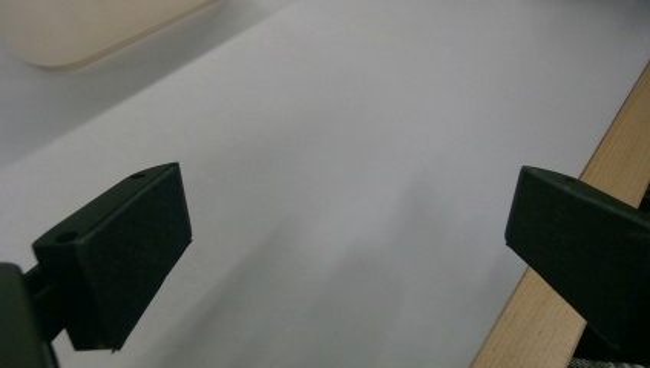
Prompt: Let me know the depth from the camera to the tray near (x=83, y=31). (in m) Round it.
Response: 0.17 m

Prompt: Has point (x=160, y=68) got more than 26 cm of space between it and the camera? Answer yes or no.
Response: no

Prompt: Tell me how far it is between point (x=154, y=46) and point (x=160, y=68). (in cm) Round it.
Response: 2 cm

